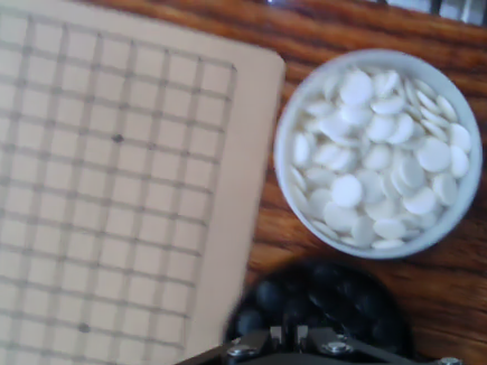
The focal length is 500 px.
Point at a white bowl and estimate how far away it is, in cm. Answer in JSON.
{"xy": [377, 57], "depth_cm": 31.9}
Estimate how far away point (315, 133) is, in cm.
32.3
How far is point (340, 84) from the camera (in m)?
0.318
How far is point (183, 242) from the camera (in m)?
0.362
